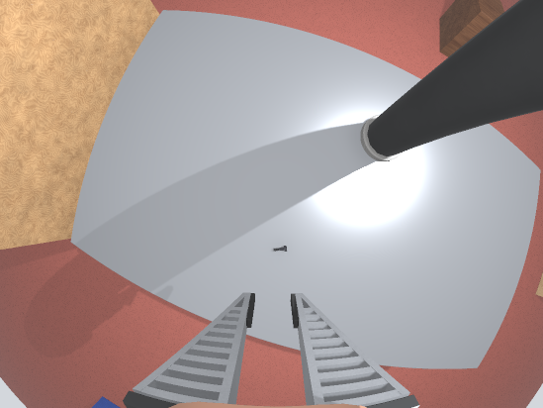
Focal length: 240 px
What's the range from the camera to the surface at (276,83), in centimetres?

About 42.1 cm

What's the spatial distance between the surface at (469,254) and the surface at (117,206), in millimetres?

About 785 mm

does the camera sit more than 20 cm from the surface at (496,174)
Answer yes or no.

Yes

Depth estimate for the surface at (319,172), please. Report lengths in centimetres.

About 42.0 cm

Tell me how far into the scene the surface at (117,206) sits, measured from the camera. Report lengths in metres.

About 0.434 m

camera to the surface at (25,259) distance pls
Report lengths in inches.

About 47.7 in

